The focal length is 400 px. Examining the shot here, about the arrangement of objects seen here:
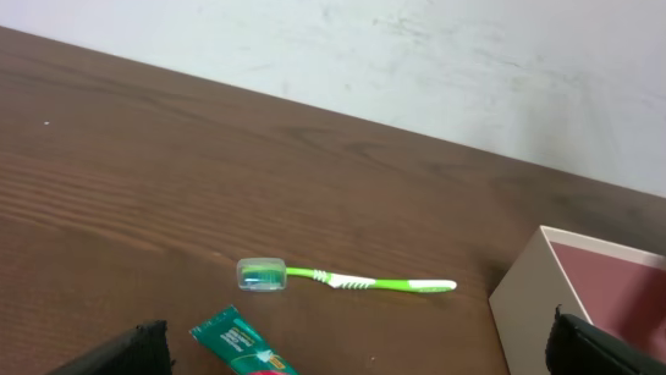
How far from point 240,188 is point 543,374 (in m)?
0.307

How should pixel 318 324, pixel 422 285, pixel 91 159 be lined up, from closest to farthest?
pixel 318 324
pixel 422 285
pixel 91 159

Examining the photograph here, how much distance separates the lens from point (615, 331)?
14.01 inches

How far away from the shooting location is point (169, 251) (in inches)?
12.59

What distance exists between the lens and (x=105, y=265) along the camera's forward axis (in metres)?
0.294

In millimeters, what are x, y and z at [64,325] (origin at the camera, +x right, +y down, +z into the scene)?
(-168, 86, 251)

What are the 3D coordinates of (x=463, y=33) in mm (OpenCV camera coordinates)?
(180, -212, 542)

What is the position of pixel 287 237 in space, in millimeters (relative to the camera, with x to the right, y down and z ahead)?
(-41, 46, 365)

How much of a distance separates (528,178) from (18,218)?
0.611 meters

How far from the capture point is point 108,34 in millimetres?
573

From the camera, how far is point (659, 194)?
0.668m

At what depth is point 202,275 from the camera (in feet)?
1.011

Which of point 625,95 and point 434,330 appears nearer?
point 434,330

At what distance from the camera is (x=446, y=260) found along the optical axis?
38.9 centimetres

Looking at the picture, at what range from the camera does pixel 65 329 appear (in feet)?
0.820

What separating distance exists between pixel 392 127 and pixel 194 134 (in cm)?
29.9

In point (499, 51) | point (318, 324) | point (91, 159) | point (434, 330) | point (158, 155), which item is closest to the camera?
point (318, 324)

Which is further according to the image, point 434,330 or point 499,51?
point 499,51

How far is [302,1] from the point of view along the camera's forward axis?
533mm

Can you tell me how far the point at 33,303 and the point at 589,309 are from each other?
1.434ft

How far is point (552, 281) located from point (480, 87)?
0.388 metres

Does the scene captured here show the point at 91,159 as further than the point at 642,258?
Yes

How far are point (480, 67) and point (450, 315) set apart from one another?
0.385 metres
